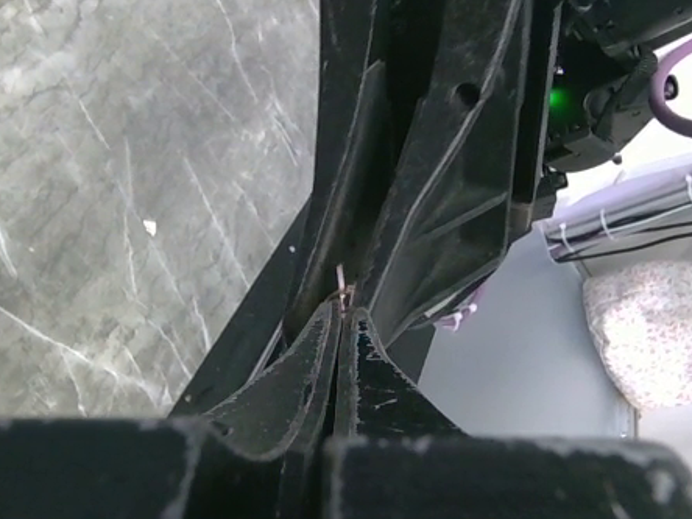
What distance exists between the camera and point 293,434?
2.93 inches

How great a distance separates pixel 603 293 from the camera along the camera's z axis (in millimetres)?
809

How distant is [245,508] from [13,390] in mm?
270

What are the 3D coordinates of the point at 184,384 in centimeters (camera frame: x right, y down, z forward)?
(-8.9, 6.9, 34.1)

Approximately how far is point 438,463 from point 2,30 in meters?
0.369

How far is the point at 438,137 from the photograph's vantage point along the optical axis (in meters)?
0.167

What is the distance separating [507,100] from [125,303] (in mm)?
236

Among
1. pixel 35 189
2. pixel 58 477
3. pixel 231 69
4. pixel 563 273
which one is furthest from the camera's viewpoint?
pixel 563 273

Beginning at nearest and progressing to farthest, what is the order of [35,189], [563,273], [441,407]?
1. [35,189]
2. [441,407]
3. [563,273]

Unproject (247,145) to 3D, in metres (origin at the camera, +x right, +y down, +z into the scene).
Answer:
(-0.070, -0.081, 0.435)

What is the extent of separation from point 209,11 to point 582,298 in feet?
2.055

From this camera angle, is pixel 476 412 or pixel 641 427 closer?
pixel 476 412

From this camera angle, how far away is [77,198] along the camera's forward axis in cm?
32.6

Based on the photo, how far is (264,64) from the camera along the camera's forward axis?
47.8 cm

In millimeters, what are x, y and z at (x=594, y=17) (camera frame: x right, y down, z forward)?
(95, -92, 225)

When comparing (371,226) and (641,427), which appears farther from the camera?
(641,427)

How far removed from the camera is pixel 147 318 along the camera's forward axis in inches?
13.24

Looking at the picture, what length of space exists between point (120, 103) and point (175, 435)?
36.7 centimetres

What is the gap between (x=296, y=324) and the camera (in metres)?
0.166

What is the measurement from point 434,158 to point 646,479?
139mm

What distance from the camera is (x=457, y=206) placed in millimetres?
184

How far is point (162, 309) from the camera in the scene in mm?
345

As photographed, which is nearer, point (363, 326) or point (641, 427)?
point (363, 326)
